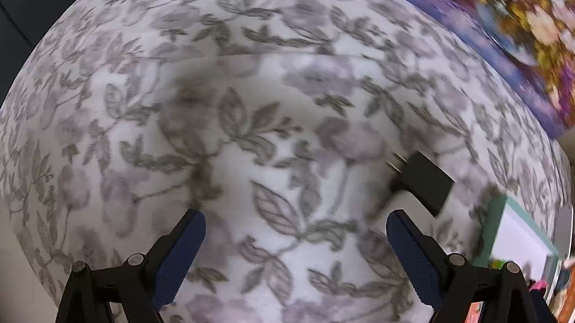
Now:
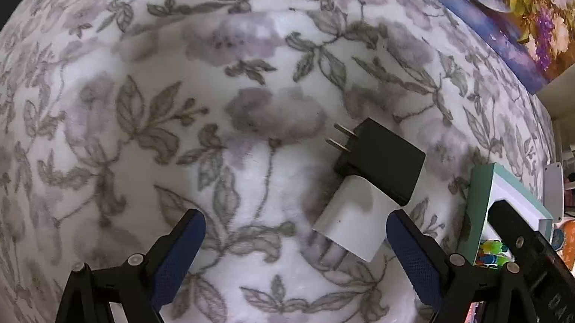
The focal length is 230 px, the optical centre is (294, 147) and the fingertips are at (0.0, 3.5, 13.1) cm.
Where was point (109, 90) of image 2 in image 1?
[210, 96]
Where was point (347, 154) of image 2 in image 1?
[399, 175]
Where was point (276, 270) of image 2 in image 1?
[338, 257]
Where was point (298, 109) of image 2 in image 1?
[367, 138]
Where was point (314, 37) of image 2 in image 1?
[381, 83]
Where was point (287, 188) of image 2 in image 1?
[355, 195]
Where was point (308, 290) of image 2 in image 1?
[358, 277]
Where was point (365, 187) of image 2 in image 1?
[411, 201]
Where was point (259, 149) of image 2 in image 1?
[337, 164]
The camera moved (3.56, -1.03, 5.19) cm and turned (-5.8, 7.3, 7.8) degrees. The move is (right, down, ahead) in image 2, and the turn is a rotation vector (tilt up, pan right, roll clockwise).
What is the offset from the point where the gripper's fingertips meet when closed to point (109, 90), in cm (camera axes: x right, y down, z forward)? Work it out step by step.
Match in image 1: (210, 96)
Lens distortion: too large to triangulate
Depth by eye ~ 13.4 cm
Right of the camera ~ -14.6 cm
Down from the camera ~ -4.5 cm
From the fingertips = (right, down, depth) - fingertips = (-14.6, -4.5, 13.4) - (0.0, 3.5, 13.1) = (-14.6, -8.0, 0.3) cm
Between the fingers? no
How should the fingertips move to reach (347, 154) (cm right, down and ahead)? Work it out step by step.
Match in image 1: (399, 175)
Lens distortion: too large to triangulate
Depth by eye ~ 13.8 cm
Right of the camera = (x - centre x) * depth / focal length = (347 - 294) * 13.8 / 230 = 3.2 cm
Down from the camera = (y - centre y) * depth / focal length = (154 - 147) * 13.8 / 230 = 0.4 cm
From the fingertips = (right, down, depth) - fingertips = (3.2, 0.4, 13.8) - (0.0, 3.5, 13.1) = (3.2, -3.1, 0.7) cm
Between the fingers? no
